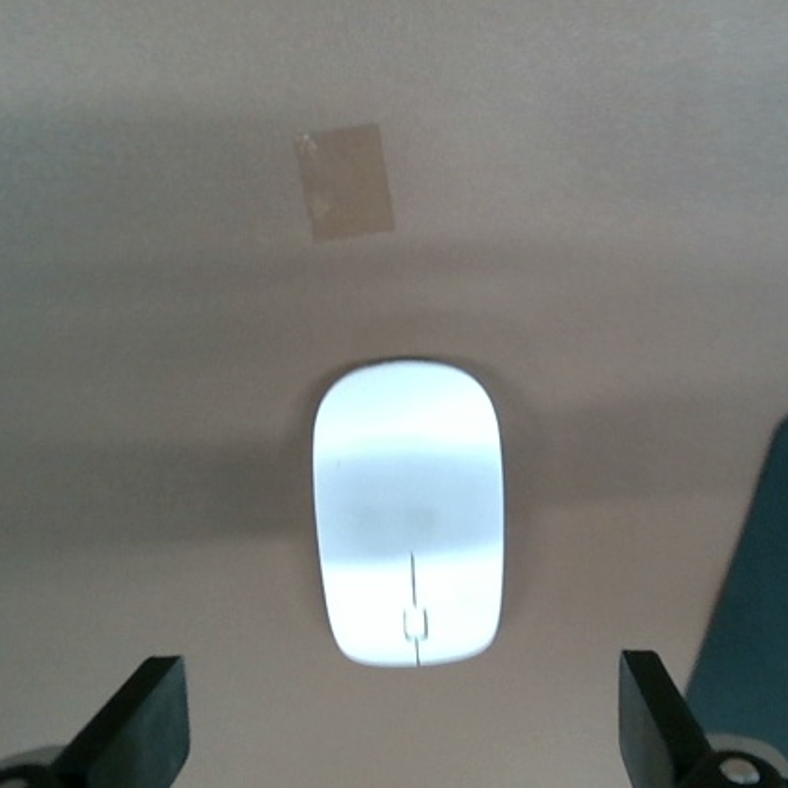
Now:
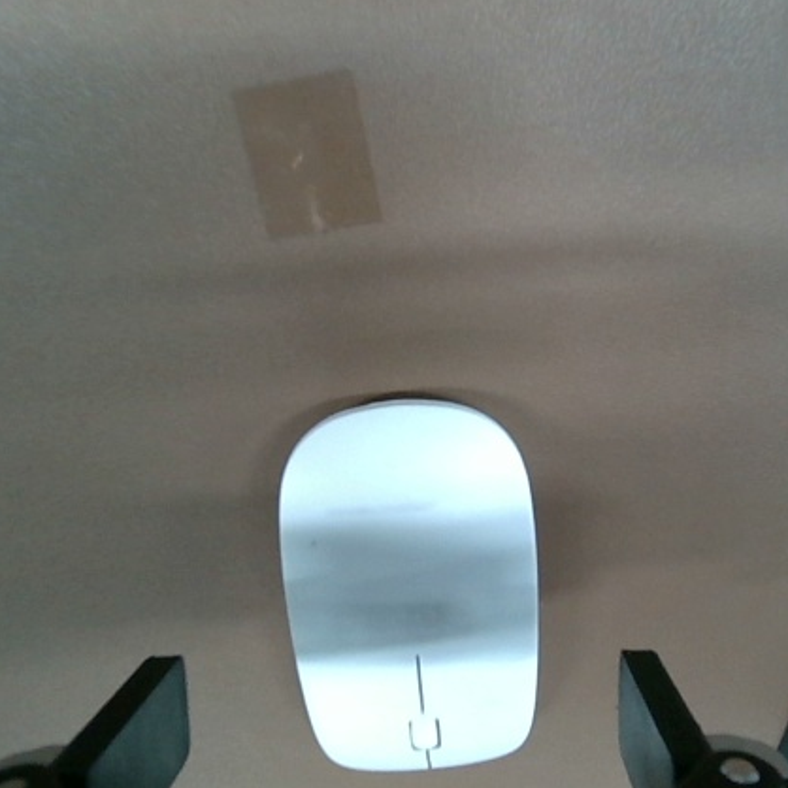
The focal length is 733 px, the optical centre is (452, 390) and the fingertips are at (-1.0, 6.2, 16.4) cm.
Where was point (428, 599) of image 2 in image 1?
[421, 507]
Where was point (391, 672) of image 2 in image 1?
[391, 566]
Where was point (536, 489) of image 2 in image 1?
[504, 433]
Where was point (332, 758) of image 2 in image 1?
[342, 650]
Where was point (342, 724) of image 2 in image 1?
[352, 609]
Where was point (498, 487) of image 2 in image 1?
[476, 431]
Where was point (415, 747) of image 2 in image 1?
[407, 636]
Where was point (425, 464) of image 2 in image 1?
[422, 410]
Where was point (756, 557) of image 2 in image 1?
[674, 495]
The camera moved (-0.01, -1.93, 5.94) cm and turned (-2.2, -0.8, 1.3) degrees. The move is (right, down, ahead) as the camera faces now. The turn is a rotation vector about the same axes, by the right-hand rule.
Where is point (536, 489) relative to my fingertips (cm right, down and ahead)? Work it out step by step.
Same point in image 1: (504, 433)
Lens distortion: small
Without the rotation = (504, 433) rotated by (2.2, 0.8, -1.3) degrees = (515, 404)
Disparity in y = 404 - 489 = -85 px
Pixels from centre = 404 - 390 = 14 px
Depth = (focal length * move down - pixels from centre * move ahead) / disparity = (733 * (-1.93) - 14 * 5.94) / (-85) = (-1414.69 - 83.16) / (-85) = -1497.85 / (-85) = 17.6 cm
Right of the camera = (x - centre x) * depth / focal length = (536 - 452) * 17.6 / 733 = 2.0 cm
Down from the camera = (y - centre y) * depth / focal length = (489 - 390) * 17.6 / 733 = 2.4 cm
Offset = (right, down, depth) - fingertips = (2.0, 2.4, 17.6) - (-1.0, 6.2, 16.4) = (3.0, -3.8, 1.2) cm
Would the fingertips close on that exact spot? no
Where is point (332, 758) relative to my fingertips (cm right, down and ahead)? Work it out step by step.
Same point in image 1: (342, 650)
Lens distortion: small
Without the rotation = (342, 650) rotated by (2.2, 0.8, -1.3) degrees = (359, 621)
Disparity in y = 621 - 758 = -137 px
Pixels from centre = 621 - 390 = 231 px
Depth = (focal length * move down - pixels from centre * move ahead) / disparity = (733 * (-1.93) - 231 * 5.94) / (-137) = (-1414.69 - 1372.14) / (-137) = -2786.83 / (-137) = 20.3 cm
Right of the camera = (x - centre x) * depth / focal length = (332 - 452) * 20.3 / 733 = -3.3 cm
Down from the camera = (y - centre y) * depth / focal length = (758 - 390) * 20.3 / 733 = 10.2 cm
Offset = (right, down, depth) - fingertips = (-3.3, 10.2, 20.3) - (-1.0, 6.2, 16.4) = (-2.3, 4.0, 3.9) cm
Would the fingertips close on that exact spot? no
